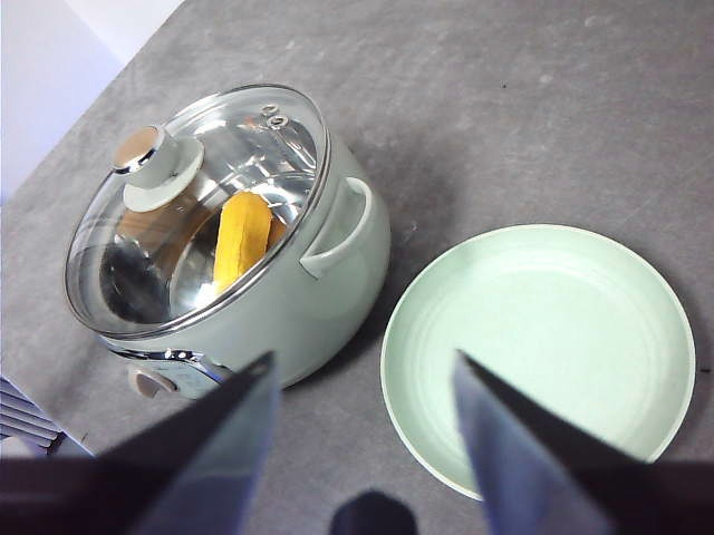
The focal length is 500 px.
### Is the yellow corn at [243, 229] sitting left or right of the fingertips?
left

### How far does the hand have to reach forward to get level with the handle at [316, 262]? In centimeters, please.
about 18.9 cm

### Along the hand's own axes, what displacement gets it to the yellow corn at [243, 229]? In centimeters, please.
left by 10.4 cm, then down by 5.4 cm, then forward by 29.9 cm

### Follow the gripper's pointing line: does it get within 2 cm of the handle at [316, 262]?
no

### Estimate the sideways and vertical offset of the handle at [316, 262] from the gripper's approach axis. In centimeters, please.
left by 3.2 cm, then down by 4.3 cm

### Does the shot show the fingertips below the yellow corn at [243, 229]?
yes

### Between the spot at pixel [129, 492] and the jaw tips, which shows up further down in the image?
the spot at pixel [129, 492]

